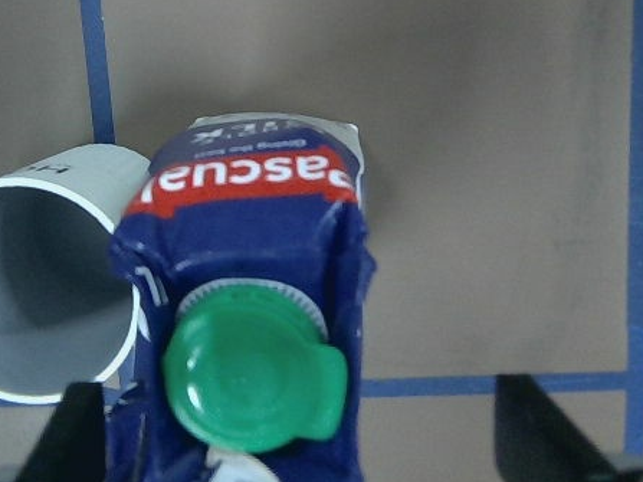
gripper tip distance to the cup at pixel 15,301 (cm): 16.9
